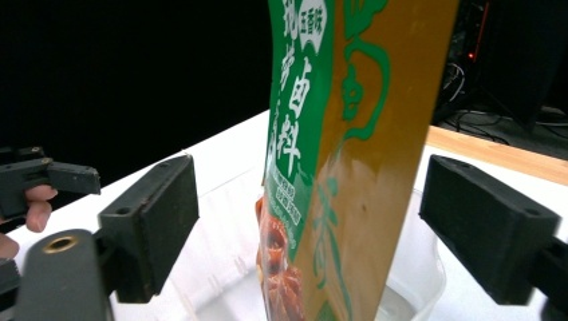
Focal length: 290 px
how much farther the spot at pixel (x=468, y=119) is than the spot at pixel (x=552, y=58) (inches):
19.8
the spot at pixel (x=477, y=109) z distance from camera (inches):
67.2
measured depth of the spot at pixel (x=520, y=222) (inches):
2.5
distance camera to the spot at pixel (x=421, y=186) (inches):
12.4
